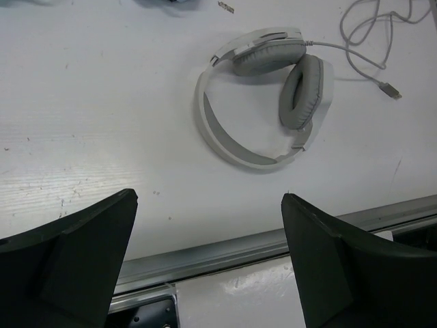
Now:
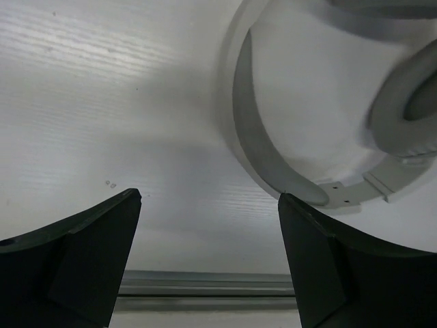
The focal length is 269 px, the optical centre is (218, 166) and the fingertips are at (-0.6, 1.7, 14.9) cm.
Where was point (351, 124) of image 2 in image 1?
[271, 125]
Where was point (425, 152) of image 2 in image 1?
[306, 118]
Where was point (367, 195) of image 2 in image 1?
[295, 152]
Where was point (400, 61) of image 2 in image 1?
[281, 89]
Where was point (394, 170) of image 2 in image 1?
[302, 136]
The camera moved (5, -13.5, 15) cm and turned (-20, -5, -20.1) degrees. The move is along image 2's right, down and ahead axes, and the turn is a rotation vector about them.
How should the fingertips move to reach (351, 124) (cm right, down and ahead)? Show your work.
In image 1: (271, 125)
Lens distortion: small
Corrected for the turn = (271, 125) rotated by (20, 5, 20.1) degrees = (333, 48)
Shift in y = 48 − 124 = -76 px
Pixels from centre = 48 − 166 = -118 px
Depth = (focal length × move down − pixels from centre × move ahead) / shift = (269 × (-13.5) − (-118) × 15) / (-76) = (-3631.5 − (-1770)) / (-76) = -1861.5 / (-76) = 24.5 cm
Right of the camera = (x − centre x) × depth / focal length = (351 − 218) × 24.5 / 269 = 12.1 cm
Down from the camera = (y − centre y) × depth / focal length = (124 − 166) × 24.5 / 269 = -3.8 cm
From the fingertips = (right, down, depth) − fingertips = (12.1, -3.8, 24.5) − (-0.6, 1.7, 14.9) = (12.7, -5.5, 9.6) cm
Between the fingers? no
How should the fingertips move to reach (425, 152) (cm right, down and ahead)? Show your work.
In image 1: (306, 118)
Lens distortion: small
Corrected for the turn = (306, 118) rotated by (20, 5, 20.1) degrees = (375, 54)
Shift in y = 54 − 152 = -98 px
Pixels from centre = 54 − 166 = -112 px
Depth = (focal length × move down − pixels from centre × move ahead) / shift = (269 × (-13.5) − (-112) × 15) / (-98) = (-3631.5 − (-1680)) / (-98) = -1951.5 / (-98) = 19.9 cm
Right of the camera ≈ 15.5 cm
Down from the camera ≈ -1.0 cm
From the fingertips = (right, down, depth) − fingertips = (15.5, -1.0, 19.9) − (-0.6, 1.7, 14.9) = (16.1, -2.7, 5.0) cm
Between the fingers? no
